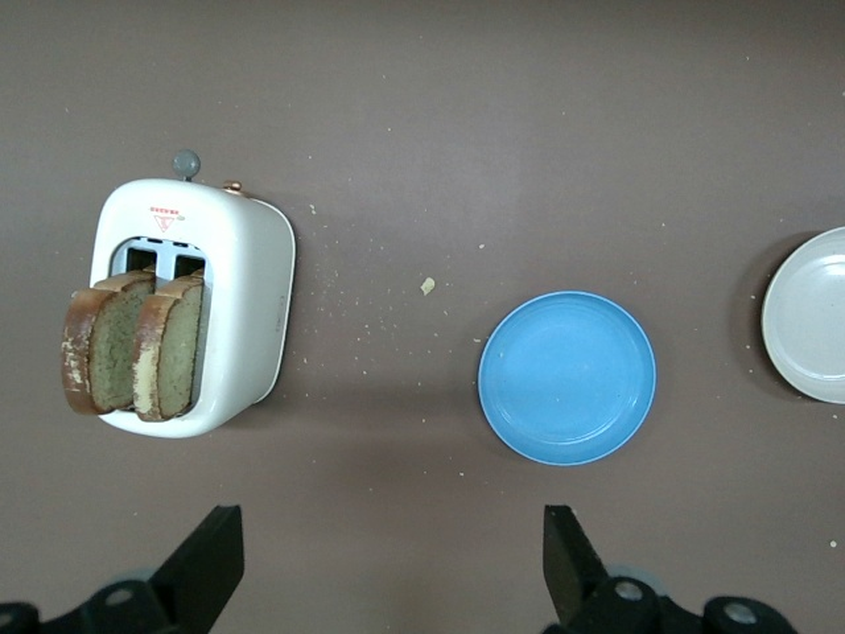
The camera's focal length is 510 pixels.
How far ahead along the tool axis is the slice at (x=101, y=317) from the TCP? (in cm) Format: JSON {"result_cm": 20.8}
How far must the end effector travel sideways and vertically to aim directly at the slice at (x=101, y=317)? (in cm) Format: JSON Count right and down as positive. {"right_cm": -22.6, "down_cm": -4.8}
